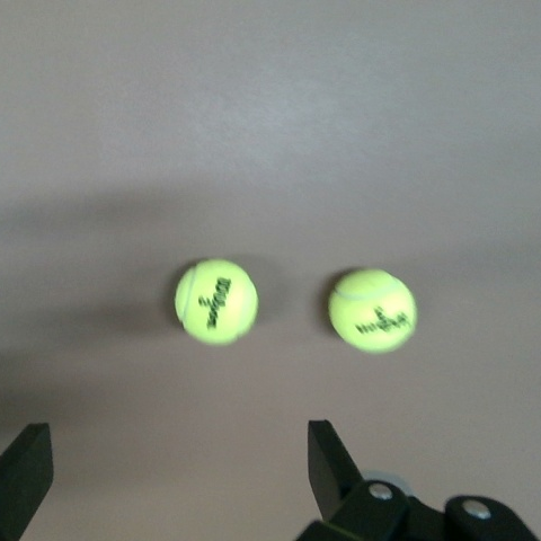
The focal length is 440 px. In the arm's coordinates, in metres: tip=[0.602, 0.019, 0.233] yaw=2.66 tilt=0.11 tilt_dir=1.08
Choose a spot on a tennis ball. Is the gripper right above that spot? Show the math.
Tennis ball: at (218, 301)
Where the gripper would land: (192, 297)
Offset right in the image ≈ 0.021 m
Offset up in the image ≈ -0.003 m
Image right, in the arm's axes = (cos(yaw), sin(yaw)) = (cos(2.66), sin(2.66)) = (-0.886, 0.463)
Image up, in the arm's axes = (-sin(yaw), cos(yaw)) = (-0.463, -0.886)
Move = offset right * image right + offset up * image up = 0.021 * (-0.886, 0.463) + (-0.003) * (-0.463, -0.886) = (-0.017, 0.012) m
Goal = tip + move = (0.602, 0.019) + (-0.017, 0.012) = (0.585, 0.031) m
Distance to move = sqrt((-0.017)^2 + 0.012^2) = 0.021 m
Lined up (within 0.02 m)? 0.021 >= 0.02, so no
